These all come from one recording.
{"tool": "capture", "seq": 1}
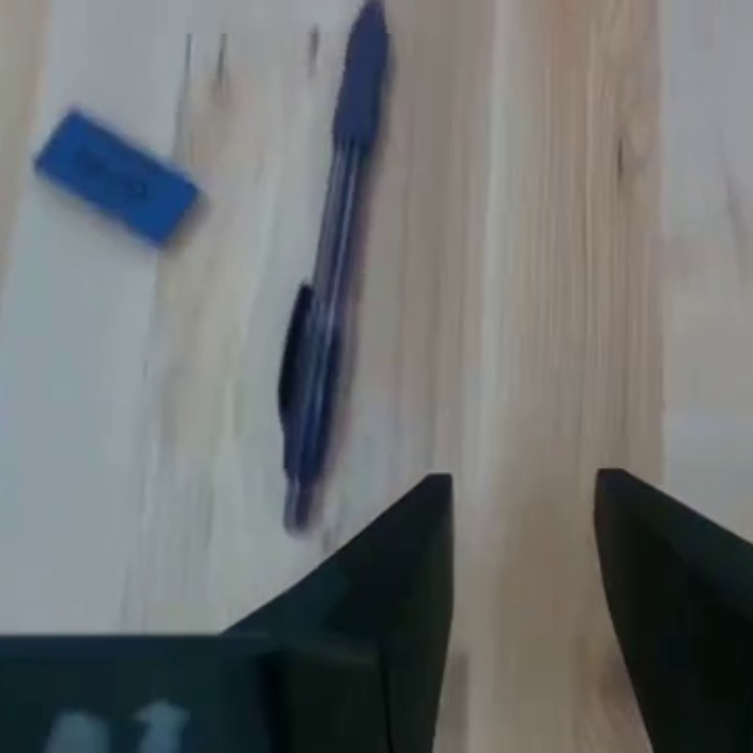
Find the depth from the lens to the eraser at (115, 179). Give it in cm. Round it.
Approx. 18 centimetres.

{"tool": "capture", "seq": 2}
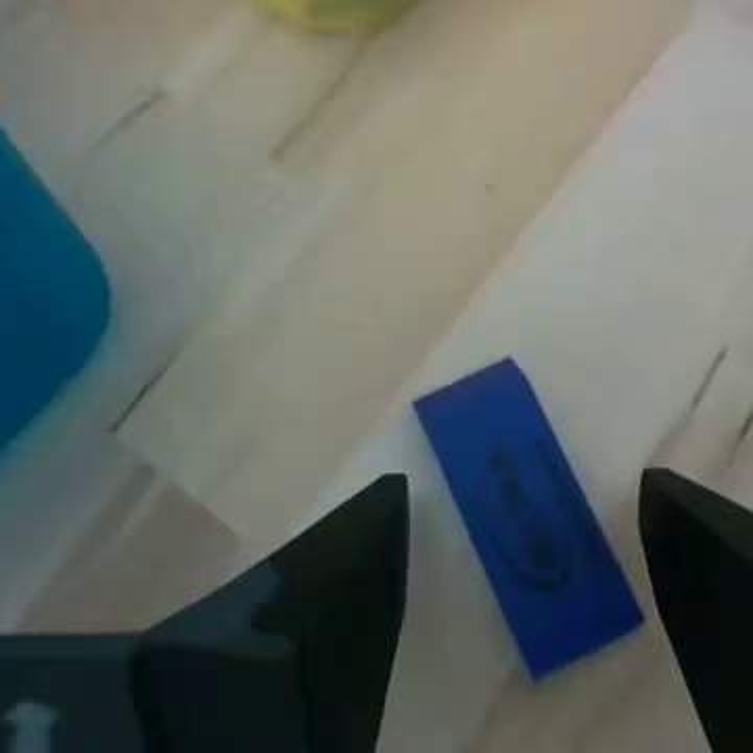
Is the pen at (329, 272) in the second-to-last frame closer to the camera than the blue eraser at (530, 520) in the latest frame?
No.

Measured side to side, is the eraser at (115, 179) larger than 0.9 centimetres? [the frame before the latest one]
Yes.

